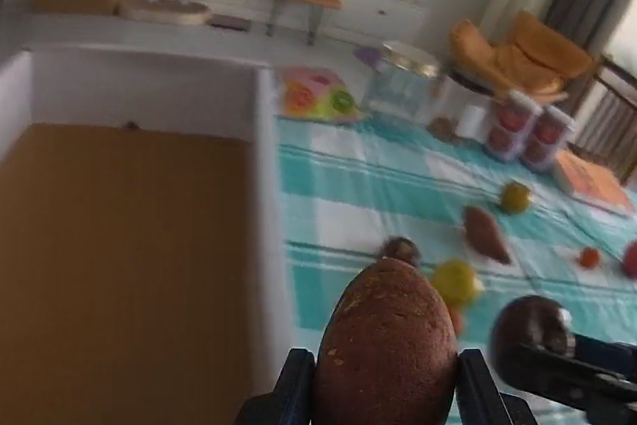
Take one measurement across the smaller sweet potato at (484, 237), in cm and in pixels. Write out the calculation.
Real size ≈ 6.9 cm
Edge pixels: (471, 206), (494, 259)
Size in the image = √((494 - 471)² + (259 - 206)²) = 58 px
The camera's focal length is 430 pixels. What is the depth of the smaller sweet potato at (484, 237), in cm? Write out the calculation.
Depth = focal length · real size / size in the image = 430 · 6.9 / 58 = 51.2 cm
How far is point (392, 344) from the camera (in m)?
0.106
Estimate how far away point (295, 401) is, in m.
0.093
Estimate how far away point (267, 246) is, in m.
0.241
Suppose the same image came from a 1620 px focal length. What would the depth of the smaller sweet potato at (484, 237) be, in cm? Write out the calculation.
Depth = focal length · real size / size in the image = 1620 · 6.9 / 58 = 192.7 cm
